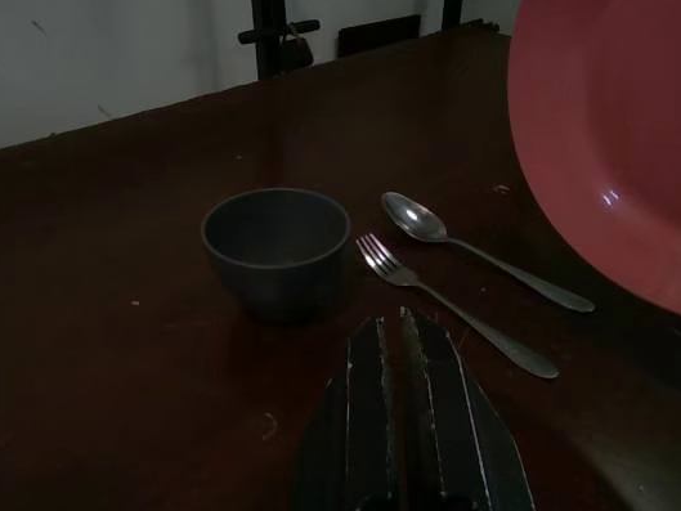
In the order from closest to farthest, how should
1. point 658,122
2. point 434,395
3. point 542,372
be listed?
point 434,395, point 658,122, point 542,372

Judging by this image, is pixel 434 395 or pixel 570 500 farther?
pixel 570 500

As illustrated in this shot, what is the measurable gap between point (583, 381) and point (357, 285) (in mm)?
160

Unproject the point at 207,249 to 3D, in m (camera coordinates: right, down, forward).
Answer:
(-0.077, -0.004, 0.311)

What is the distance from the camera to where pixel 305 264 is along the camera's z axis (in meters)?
0.300

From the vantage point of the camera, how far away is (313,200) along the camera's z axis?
14.12 inches

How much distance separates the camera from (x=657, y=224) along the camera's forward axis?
246 millimetres

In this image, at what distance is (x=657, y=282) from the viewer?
0.785 ft

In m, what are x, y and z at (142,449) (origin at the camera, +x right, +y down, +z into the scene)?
(-0.103, 0.102, 0.275)

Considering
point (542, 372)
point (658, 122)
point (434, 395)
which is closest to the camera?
point (434, 395)

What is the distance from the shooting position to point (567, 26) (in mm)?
253

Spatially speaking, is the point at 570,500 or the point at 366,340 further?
the point at 570,500

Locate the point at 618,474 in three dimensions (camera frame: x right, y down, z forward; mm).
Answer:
(140, 110, 260)

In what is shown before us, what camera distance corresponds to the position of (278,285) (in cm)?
30.7

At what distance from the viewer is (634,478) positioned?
258 mm

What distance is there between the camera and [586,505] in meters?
0.247

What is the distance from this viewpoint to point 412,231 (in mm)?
423

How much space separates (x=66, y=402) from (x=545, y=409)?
0.884ft

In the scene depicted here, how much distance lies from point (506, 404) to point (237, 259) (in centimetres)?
19.1

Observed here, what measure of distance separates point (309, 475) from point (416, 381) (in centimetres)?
2.3

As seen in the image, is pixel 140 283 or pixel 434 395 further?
pixel 140 283

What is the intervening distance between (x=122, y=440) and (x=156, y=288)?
124 millimetres
